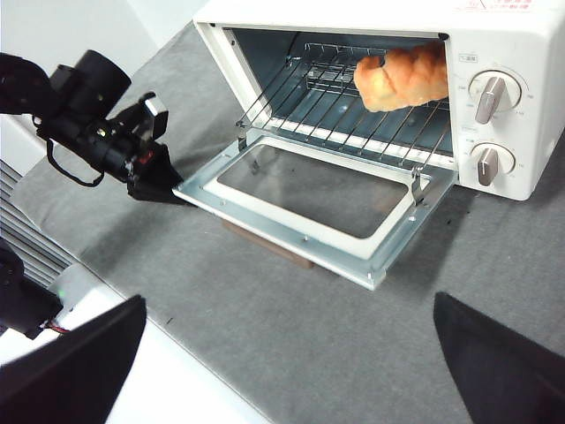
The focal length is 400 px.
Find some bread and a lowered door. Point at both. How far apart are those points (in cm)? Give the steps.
Bread: pixel (402, 77), depth ≈ 36.3 cm
Lowered door: pixel (313, 208), depth ≈ 49.1 cm
Offset across the image ≈ 13.9 cm
Depth offset = 49.1 - 36.3 = 12.8 cm
Straight-line distance = sqrt(offset across the image^2 + depth offset^2) = sqrt(13.9^2 + 12.8^2) = 18.9 cm
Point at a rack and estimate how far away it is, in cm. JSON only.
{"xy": [335, 98], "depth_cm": 50.8}
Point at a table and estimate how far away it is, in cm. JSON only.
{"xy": [266, 328], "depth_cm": 42.0}
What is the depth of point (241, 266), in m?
0.48
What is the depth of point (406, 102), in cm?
37.9
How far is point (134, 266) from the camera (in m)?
0.54
